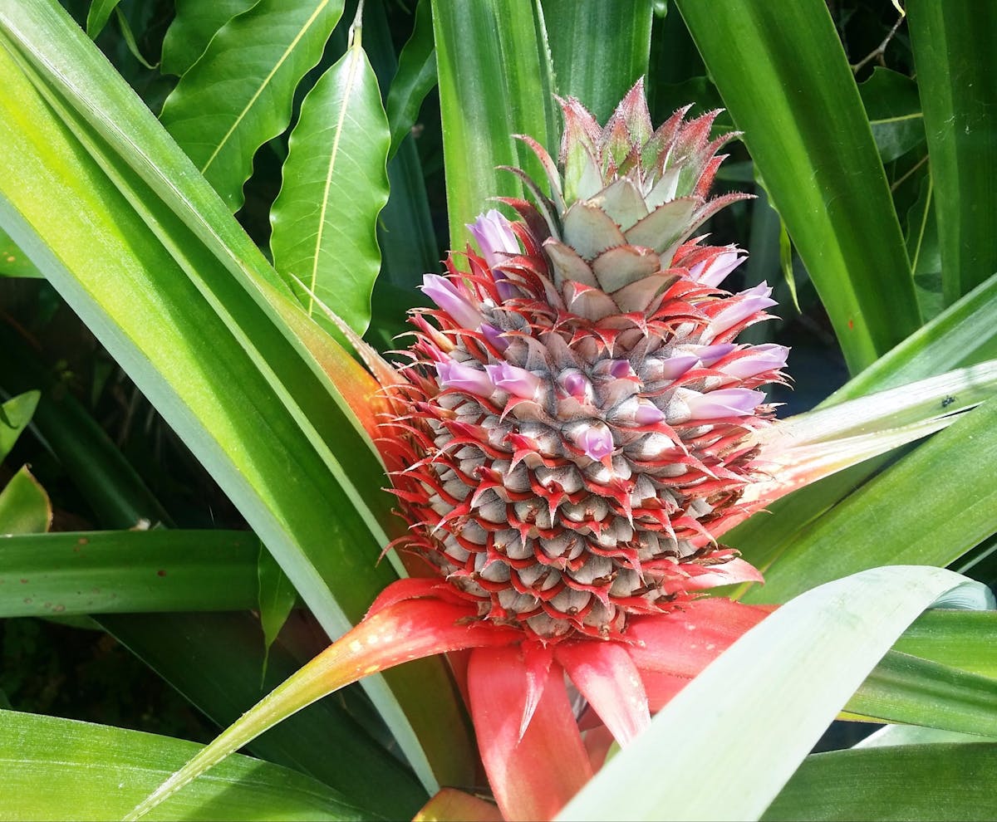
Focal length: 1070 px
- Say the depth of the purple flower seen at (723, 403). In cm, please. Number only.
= 23.6
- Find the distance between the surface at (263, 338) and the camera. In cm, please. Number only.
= 24.7
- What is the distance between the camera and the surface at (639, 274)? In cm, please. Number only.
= 22.9
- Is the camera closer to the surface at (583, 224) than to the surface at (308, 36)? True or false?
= True
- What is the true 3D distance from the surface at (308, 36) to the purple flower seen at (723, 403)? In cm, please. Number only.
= 15.8
